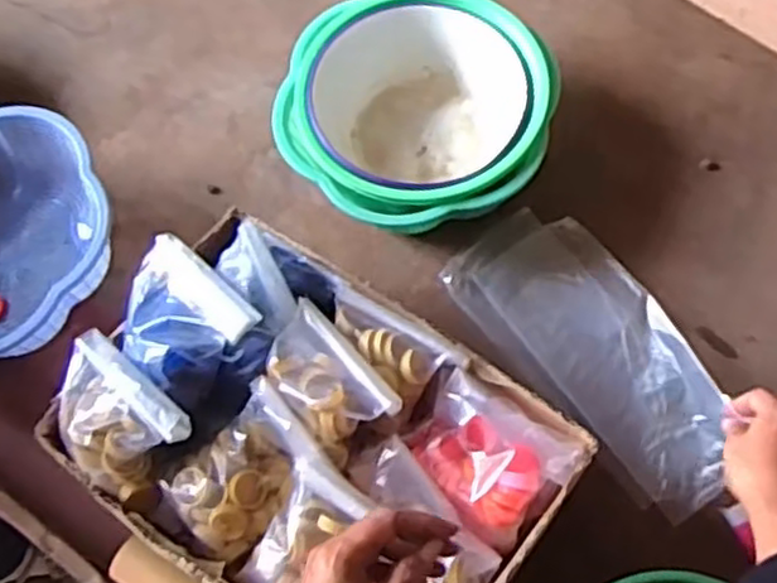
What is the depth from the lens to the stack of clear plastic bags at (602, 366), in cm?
78.6
